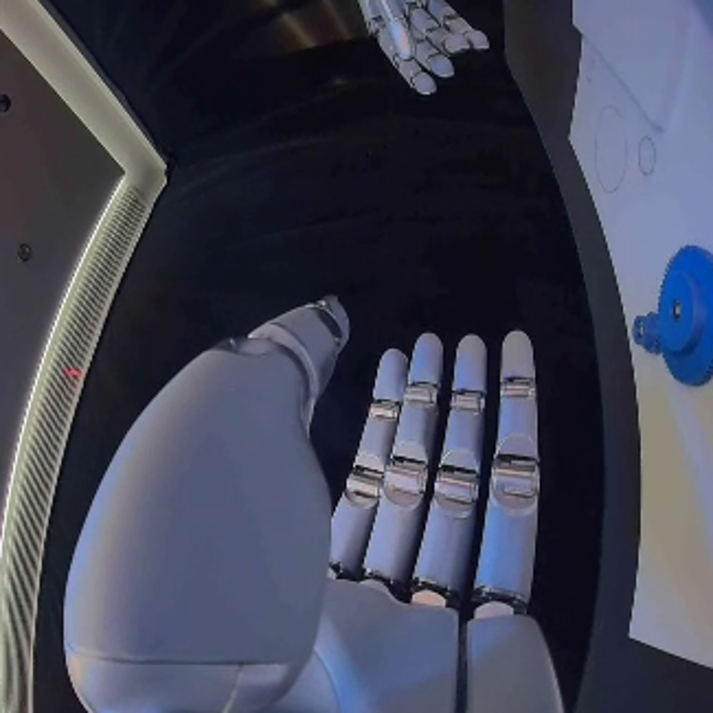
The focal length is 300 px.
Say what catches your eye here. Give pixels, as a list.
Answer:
- blue gear (694,312)

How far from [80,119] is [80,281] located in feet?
2.211

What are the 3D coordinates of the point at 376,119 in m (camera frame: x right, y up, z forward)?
(0.100, 0.723, 1.040)

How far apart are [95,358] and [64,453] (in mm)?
382

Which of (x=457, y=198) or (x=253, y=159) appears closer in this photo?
(x=457, y=198)

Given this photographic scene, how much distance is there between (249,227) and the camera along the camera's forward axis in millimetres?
1014

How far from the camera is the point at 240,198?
1089mm

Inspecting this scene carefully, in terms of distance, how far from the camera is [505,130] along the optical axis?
34.91 inches

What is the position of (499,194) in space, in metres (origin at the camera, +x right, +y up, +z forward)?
(0.426, 0.384, 0.809)

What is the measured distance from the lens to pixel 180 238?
1116mm

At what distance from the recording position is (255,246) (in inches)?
38.14

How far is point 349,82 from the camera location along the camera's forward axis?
3.613 ft

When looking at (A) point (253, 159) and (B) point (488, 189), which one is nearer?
(B) point (488, 189)

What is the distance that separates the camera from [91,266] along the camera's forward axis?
3.374 ft

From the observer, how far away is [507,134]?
0.878 m

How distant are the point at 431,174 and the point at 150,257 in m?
1.190

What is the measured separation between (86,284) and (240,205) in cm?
80.5
